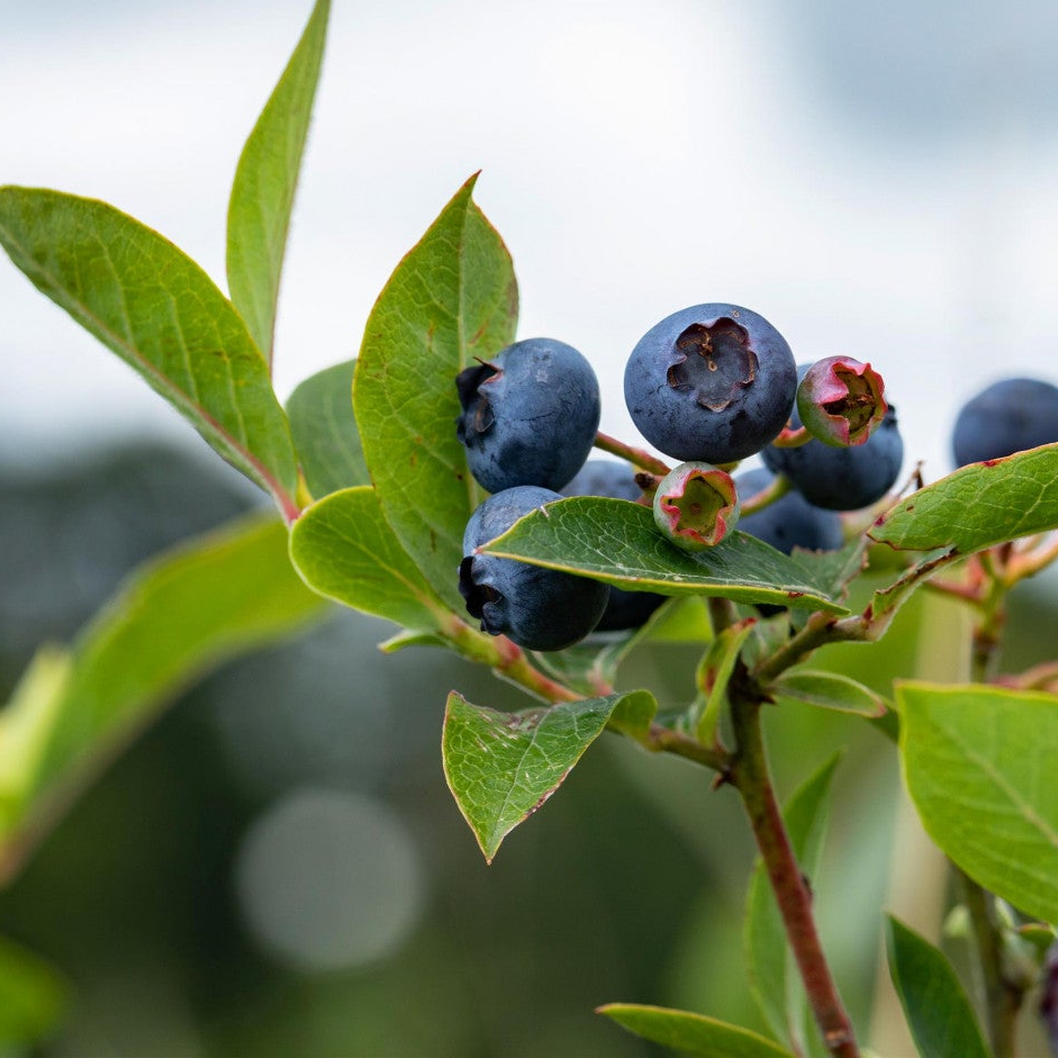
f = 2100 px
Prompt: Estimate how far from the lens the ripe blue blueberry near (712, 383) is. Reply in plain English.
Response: I'd estimate 19.9 cm.

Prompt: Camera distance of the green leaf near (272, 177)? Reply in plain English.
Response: The green leaf near (272, 177) sits about 21.9 cm away.

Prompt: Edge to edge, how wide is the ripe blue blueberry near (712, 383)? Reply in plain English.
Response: I'd put it at 1.6 cm.

